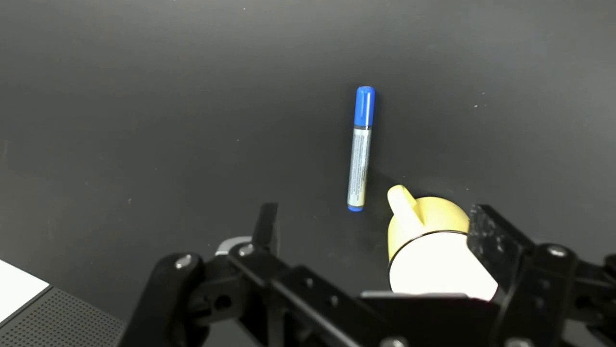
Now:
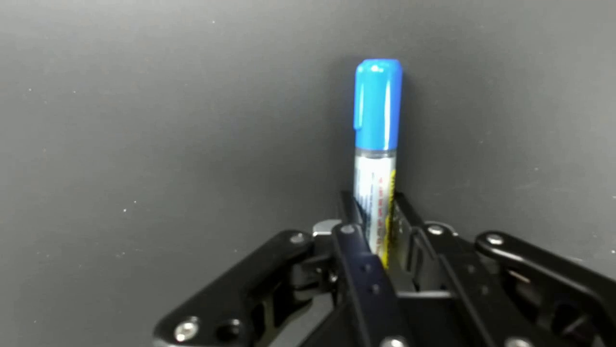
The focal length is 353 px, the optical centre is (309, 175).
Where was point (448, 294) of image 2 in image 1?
on the gripper
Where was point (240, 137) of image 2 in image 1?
[296, 111]
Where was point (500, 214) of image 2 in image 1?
[413, 162]
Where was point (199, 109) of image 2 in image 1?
[279, 96]
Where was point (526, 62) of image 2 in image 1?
[428, 92]
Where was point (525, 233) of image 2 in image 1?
[425, 173]
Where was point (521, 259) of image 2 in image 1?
on the gripper
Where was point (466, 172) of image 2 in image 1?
[398, 140]
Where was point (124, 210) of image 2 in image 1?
[237, 139]
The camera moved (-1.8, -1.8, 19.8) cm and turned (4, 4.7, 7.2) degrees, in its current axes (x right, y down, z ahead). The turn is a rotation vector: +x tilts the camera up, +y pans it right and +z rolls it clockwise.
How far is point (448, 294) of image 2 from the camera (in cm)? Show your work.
In image 1: it moves with the camera, so can't triangulate
Depth by eye ≈ 9.6 cm
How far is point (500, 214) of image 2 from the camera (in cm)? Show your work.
In image 1: (413, 162)
Lens distortion: small
With the camera's turn undone = (413, 162) rotated by (-4, -4.7, -7.2) degrees = (381, 176)
Disparity in x = 381 − 500 = -119 px
Pixels from centre = 381 − 309 = 72 px
Depth = (focal length × move right − pixels from centre × move ahead) / disparity = (353 × (-1.8) − 72 × 19.8) / (-119) = (-635.4 − 1425.6) / (-119) = -2061 / (-119) = 17.3 cm
